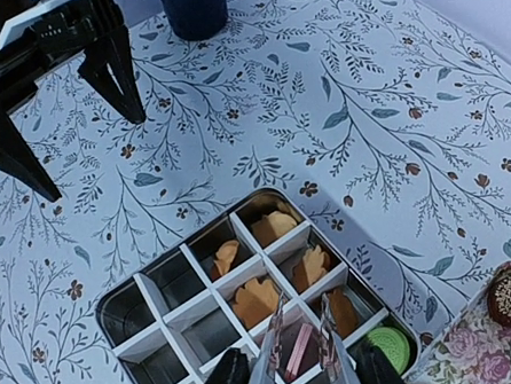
After a 210 mm push forward along its pointing axis, is the end effector still shy of the floral tray located at <478, 361>? Answer yes or no.
no
Camera frame question: should the TCP go up or down to point at the floral tray located at <478, 361>?
down
What side-to-side motion aligns the claw with the floral tray located at <478, 361>?
right 147 mm
